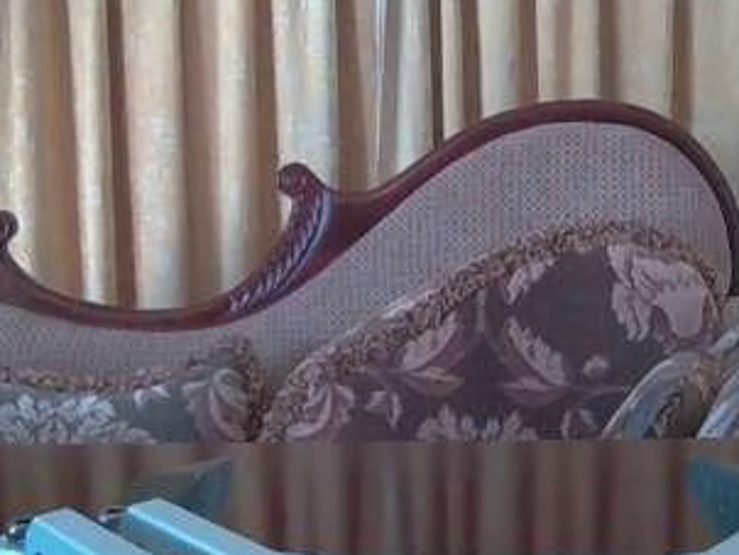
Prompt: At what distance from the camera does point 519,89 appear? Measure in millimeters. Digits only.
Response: 2255

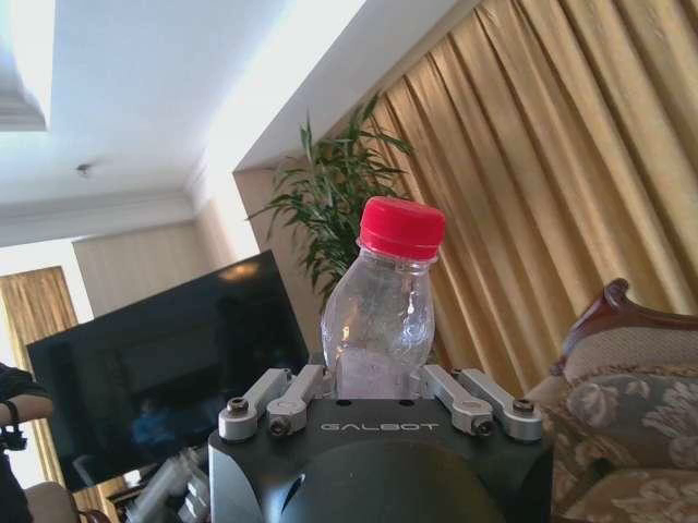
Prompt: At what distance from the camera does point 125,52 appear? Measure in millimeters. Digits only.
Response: 1881

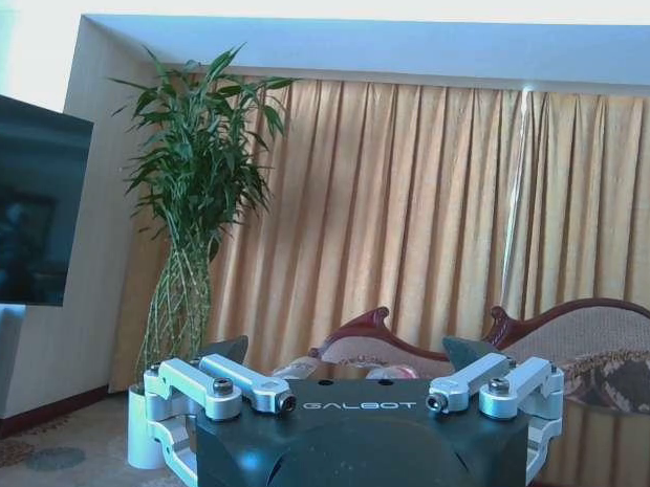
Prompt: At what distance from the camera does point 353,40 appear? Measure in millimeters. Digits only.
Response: 2177

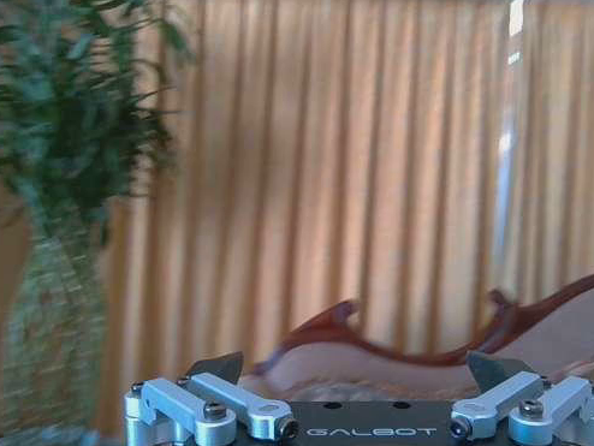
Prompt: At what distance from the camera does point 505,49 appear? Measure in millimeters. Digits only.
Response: 2249

